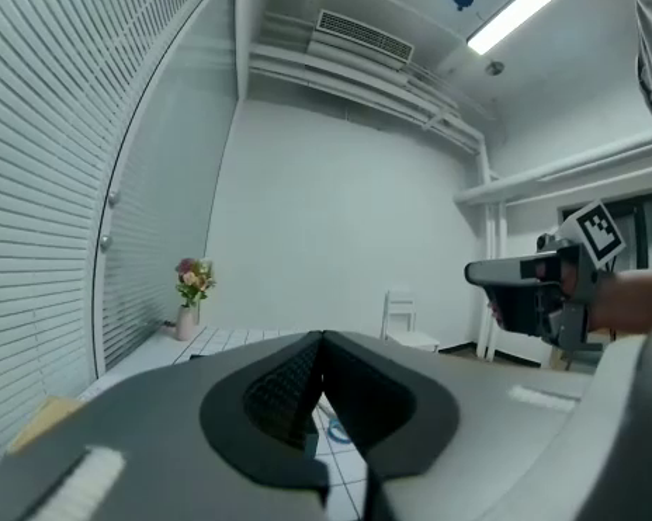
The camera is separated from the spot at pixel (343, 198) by 6.6 ft.
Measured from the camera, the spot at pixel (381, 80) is 5.1 ft away.
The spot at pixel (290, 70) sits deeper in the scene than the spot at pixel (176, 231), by 1.9 ft.
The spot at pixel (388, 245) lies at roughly 7.2 ft from the camera.
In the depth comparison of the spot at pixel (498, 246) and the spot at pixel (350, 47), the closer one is the spot at pixel (350, 47).
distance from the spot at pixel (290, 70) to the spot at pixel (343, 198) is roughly 4.3 ft
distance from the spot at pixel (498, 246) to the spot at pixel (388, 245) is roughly 5.0 ft
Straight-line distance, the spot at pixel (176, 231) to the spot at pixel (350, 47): 6.6 ft.
